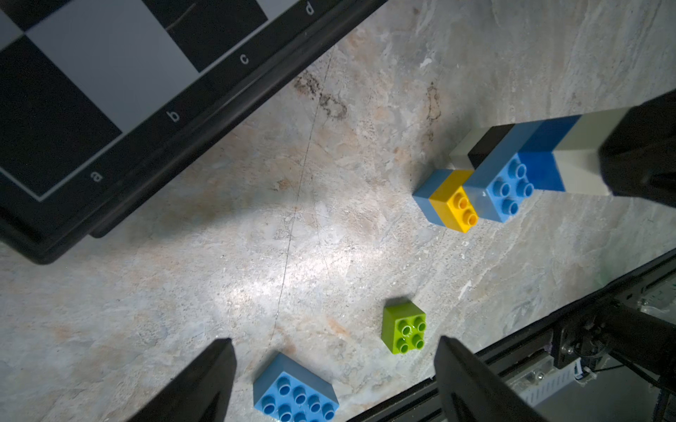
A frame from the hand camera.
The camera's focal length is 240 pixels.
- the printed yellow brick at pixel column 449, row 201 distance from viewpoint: 17 cm
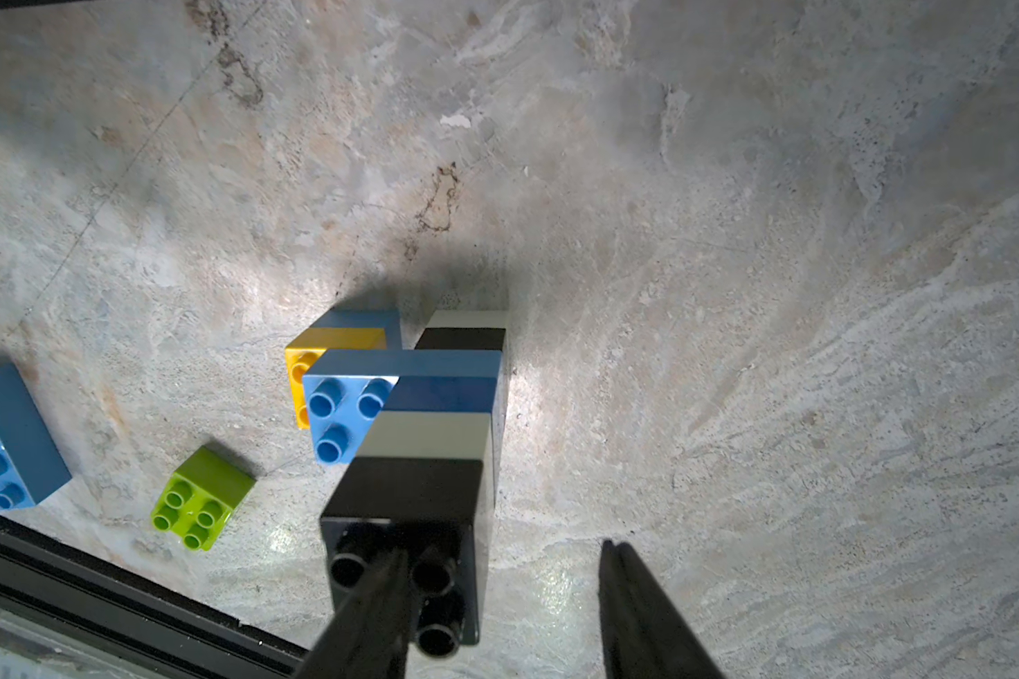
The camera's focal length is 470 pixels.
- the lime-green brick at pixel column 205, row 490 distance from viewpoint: 22 cm
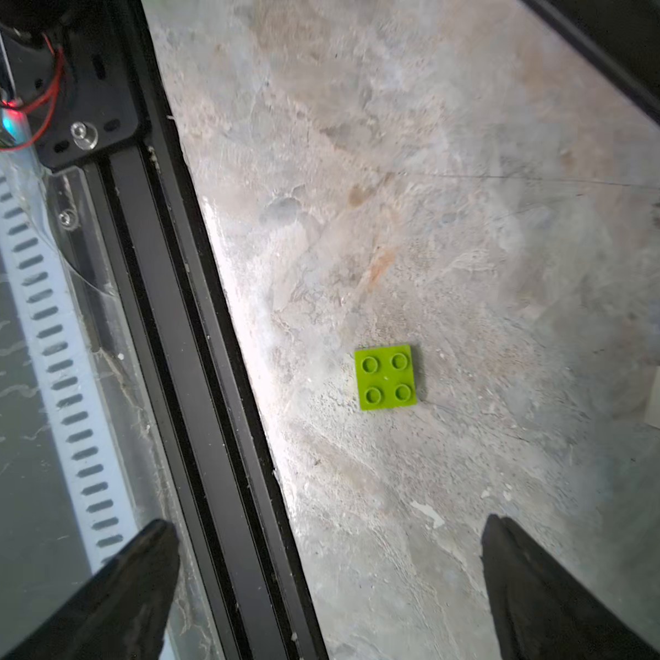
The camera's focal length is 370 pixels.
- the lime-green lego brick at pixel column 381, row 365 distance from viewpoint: 21 cm
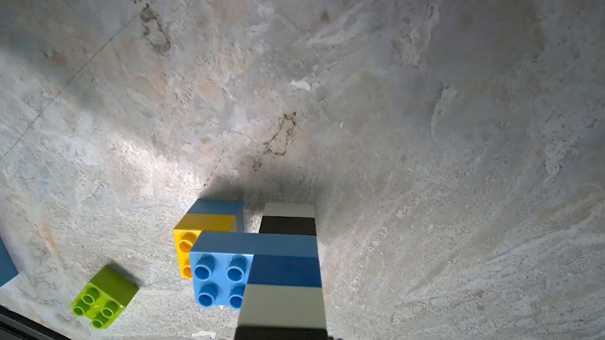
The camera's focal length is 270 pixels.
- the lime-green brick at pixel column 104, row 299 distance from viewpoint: 20 cm
